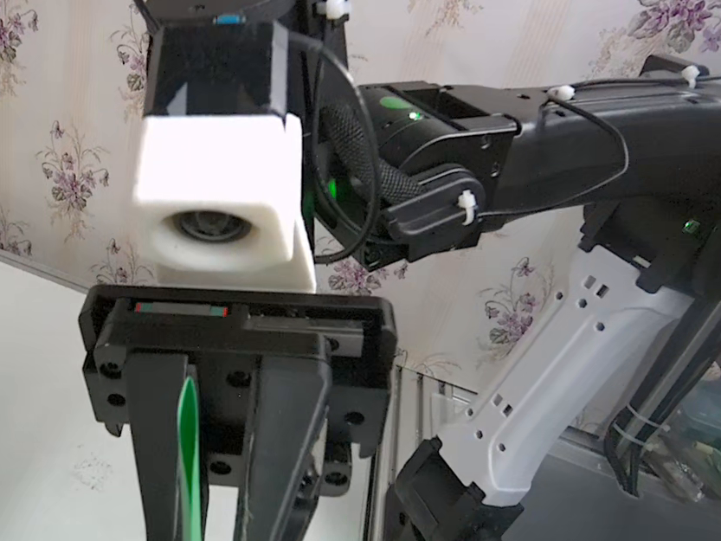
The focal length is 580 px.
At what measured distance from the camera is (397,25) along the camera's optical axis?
2.328 feet

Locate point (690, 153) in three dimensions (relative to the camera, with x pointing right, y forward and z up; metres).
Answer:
(0.172, 0.383, 0.061)

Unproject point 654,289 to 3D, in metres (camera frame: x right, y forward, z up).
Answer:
(0.181, 0.450, -0.011)

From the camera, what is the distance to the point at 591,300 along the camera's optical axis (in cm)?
47.6

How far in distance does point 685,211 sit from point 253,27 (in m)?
0.38

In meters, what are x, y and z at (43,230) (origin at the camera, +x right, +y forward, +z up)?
(-0.514, 0.853, 0.060)

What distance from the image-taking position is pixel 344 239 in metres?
0.27

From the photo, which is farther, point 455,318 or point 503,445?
point 455,318

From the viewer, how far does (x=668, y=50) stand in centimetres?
70.3

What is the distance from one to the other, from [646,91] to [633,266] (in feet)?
0.37

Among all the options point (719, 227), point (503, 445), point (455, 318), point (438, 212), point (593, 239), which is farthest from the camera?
point (455, 318)

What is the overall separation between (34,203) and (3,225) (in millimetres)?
81

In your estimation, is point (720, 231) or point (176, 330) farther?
point (720, 231)

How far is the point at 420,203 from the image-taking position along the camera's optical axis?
0.27 meters

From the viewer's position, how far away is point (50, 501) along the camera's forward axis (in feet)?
1.64

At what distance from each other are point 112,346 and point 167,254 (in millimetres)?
60

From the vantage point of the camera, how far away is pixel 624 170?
36.1 cm

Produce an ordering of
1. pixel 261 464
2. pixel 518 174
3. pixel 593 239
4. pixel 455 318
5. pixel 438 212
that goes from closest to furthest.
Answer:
pixel 261 464 → pixel 438 212 → pixel 518 174 → pixel 593 239 → pixel 455 318

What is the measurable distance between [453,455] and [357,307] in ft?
1.23

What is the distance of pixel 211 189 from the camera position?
11.1cm

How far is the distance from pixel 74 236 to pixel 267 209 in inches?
33.76

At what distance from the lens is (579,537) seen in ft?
2.38

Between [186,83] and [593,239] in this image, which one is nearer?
[186,83]
